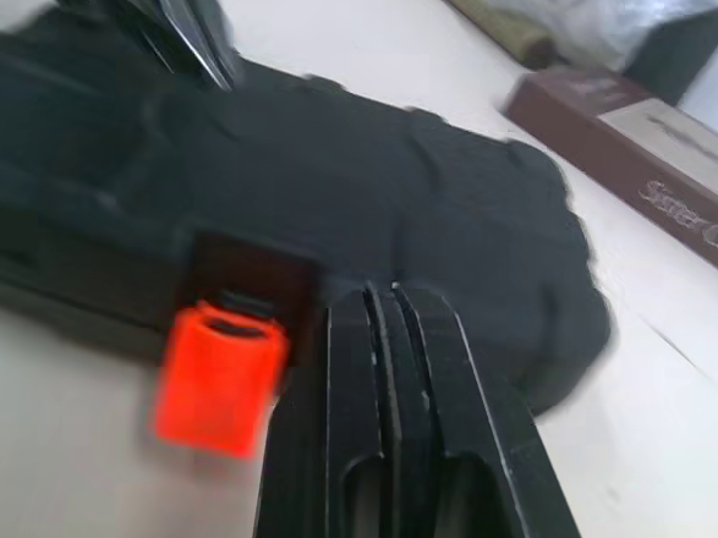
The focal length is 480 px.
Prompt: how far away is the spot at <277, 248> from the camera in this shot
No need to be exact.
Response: It's 0.13 metres away.

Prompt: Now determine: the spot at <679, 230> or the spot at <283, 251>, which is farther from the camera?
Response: The spot at <679, 230> sits farther back.

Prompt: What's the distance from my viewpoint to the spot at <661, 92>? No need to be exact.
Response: The camera is 0.50 metres from the spot at <661, 92>.

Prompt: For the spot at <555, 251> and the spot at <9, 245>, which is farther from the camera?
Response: The spot at <555, 251> is the farther one.

